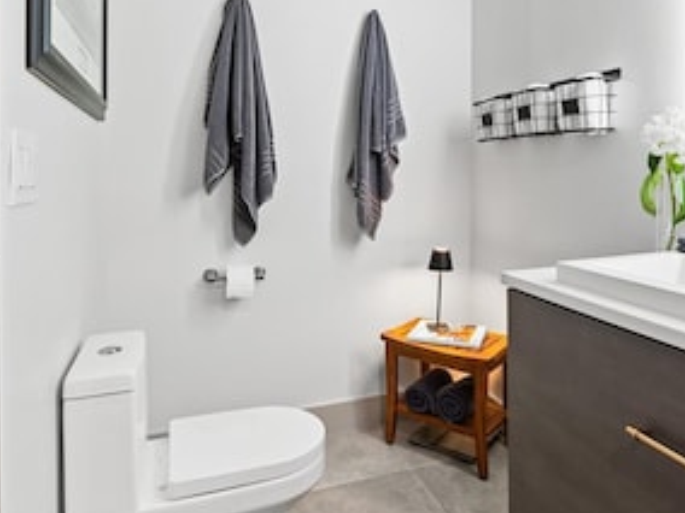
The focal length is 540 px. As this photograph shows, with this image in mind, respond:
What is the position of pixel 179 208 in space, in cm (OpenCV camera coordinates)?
(-66, -23, 229)

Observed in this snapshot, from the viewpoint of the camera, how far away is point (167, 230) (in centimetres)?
229

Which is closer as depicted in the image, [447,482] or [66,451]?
[66,451]

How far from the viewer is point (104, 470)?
4.49ft

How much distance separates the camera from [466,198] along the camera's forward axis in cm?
267

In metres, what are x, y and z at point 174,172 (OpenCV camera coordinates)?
(-0.68, -0.38, 2.27)

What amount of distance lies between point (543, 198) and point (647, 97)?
61cm

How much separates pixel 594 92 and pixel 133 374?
1578mm

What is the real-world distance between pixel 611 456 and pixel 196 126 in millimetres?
1891

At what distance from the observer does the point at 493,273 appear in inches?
98.8

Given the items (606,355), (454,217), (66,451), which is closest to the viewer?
(606,355)

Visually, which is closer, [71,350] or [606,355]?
[606,355]

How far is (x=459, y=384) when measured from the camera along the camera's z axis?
2222mm

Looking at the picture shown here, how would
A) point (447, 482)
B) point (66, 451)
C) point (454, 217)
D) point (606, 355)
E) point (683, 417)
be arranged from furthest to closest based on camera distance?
point (454, 217)
point (447, 482)
point (66, 451)
point (606, 355)
point (683, 417)

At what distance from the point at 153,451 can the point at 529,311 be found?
3.66 feet

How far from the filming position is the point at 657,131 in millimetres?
1369

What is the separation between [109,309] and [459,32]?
2003mm

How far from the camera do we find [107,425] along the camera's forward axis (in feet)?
4.43

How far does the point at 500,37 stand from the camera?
2305 millimetres

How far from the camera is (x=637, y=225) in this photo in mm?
1664

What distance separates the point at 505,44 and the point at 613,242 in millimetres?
1067

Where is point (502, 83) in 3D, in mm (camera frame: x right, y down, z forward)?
(748, -814, 2327)

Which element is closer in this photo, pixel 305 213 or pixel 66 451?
pixel 66 451
